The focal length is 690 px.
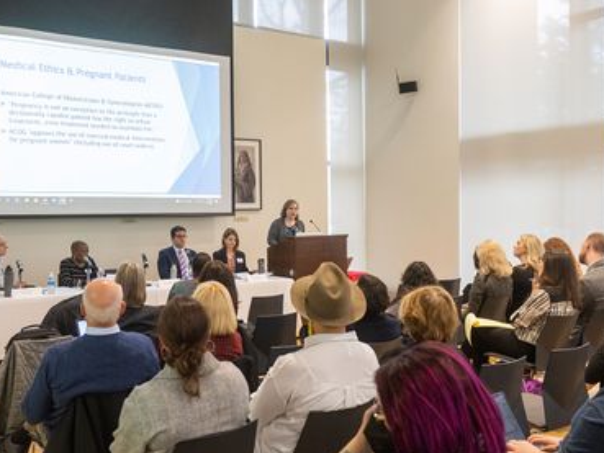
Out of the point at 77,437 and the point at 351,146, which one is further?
the point at 351,146

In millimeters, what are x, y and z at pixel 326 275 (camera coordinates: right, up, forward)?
(92, -189, 2675)

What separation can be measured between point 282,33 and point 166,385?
847cm

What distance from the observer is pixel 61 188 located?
25.4 ft

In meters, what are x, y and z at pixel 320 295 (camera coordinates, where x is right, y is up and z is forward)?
(0.06, -0.25, 2.52)

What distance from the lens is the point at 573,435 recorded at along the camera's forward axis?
1983 millimetres

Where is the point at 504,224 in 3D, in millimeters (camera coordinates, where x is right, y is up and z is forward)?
(2585, 21, 9020)

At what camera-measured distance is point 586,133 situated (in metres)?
8.12

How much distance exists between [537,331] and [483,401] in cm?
350

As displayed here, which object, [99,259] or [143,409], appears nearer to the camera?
[143,409]

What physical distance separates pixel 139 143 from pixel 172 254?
5.02 feet

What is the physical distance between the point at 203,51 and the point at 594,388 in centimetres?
599

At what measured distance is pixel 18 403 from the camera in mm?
3100

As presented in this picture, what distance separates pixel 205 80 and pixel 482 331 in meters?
5.39

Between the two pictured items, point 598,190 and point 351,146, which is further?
point 351,146

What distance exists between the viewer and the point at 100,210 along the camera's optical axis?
8054 mm

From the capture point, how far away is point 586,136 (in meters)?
8.12

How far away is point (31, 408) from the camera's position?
2.49m

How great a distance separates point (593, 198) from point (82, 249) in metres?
5.66

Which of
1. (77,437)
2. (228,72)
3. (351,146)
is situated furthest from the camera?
(351,146)

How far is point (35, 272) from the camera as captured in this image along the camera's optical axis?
25.6ft

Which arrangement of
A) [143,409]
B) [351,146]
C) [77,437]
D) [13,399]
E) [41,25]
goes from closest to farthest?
[143,409], [77,437], [13,399], [41,25], [351,146]

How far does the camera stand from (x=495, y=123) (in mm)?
9099
